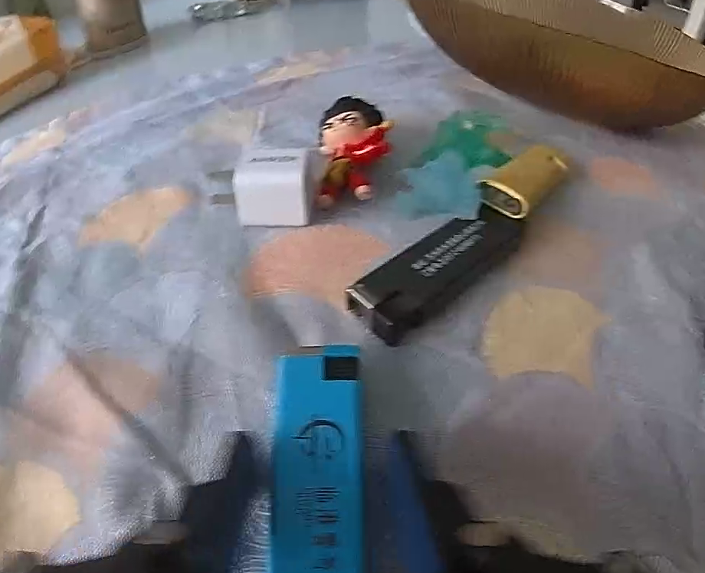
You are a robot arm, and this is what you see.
1. how far away is the spot at pixel (195,305) from the camera in this shot
I need it in mm.
About 163mm from the camera.
2. how far away is the spot at pixel (121,462) from the camera in this shot
I need it in mm.
About 119mm from the camera.
3. how far away is the spot at pixel (83,470) from the camera in this shot
I need it in mm.
About 116mm from the camera.
4. how far away is the spot at pixel (385,548) from the camera in this shot
I need it in mm.
About 106mm from the camera.
5. how far away is the spot at pixel (273,315) from the camera in this shot
I need it in mm.
About 160mm from the camera.
